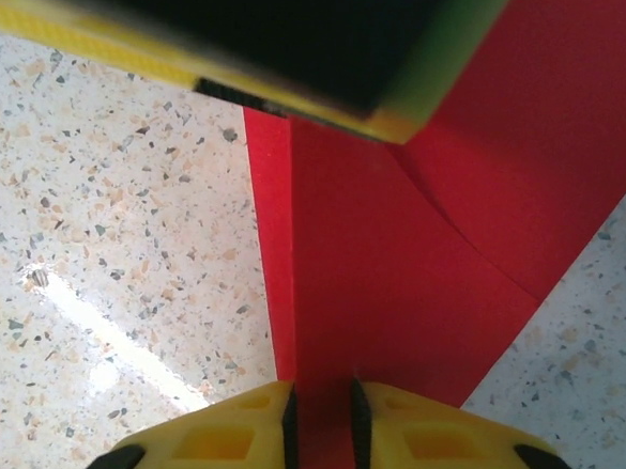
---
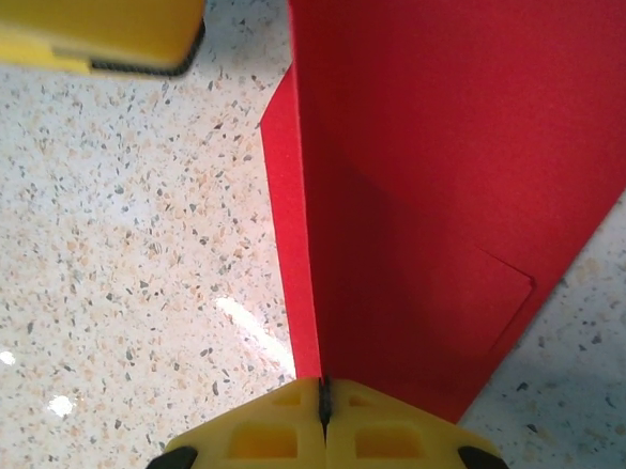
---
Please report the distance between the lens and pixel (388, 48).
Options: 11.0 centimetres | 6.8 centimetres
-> 11.0 centimetres
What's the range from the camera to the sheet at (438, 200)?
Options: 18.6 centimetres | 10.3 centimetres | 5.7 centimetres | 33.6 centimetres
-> 10.3 centimetres
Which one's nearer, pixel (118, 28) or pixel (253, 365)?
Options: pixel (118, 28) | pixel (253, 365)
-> pixel (118, 28)
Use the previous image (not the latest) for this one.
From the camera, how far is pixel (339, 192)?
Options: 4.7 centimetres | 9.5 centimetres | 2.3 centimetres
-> 9.5 centimetres
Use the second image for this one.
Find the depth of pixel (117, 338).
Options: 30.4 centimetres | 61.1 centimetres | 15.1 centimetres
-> 15.1 centimetres
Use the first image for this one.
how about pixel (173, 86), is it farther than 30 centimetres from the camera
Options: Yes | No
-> No
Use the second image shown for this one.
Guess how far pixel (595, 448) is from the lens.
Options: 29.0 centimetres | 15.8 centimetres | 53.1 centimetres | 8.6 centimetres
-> 8.6 centimetres
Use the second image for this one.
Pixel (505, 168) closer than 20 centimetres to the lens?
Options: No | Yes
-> Yes
